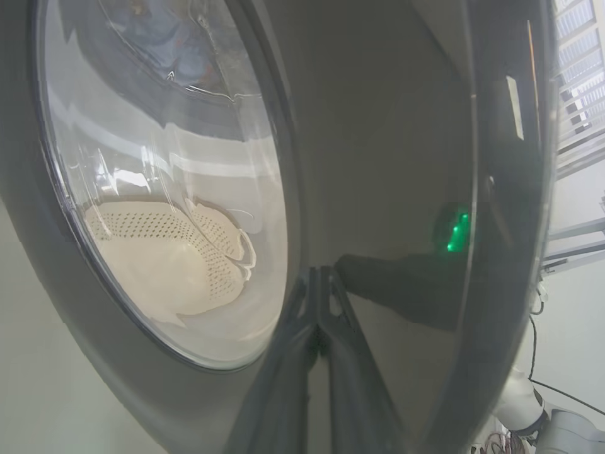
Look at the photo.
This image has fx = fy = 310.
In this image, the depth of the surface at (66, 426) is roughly 467 mm.
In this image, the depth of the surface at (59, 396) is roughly 479 mm.
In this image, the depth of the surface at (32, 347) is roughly 490 mm.
